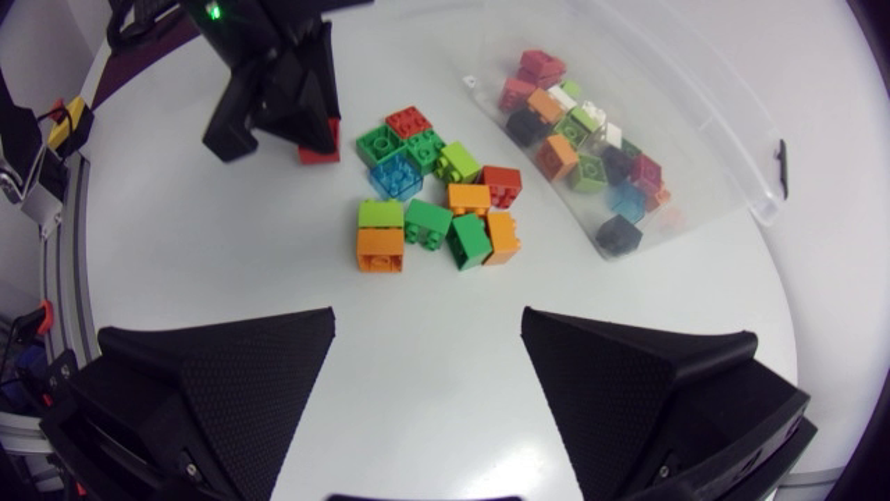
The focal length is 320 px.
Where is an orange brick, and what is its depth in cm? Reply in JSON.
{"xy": [378, 242], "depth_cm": 21.0}
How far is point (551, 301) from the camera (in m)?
0.243
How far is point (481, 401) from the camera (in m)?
0.206
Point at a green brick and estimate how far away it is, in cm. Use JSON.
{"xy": [427, 217], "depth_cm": 22.3}
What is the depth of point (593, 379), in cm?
6.0
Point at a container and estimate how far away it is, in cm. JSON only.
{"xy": [647, 74], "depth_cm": 12.8}
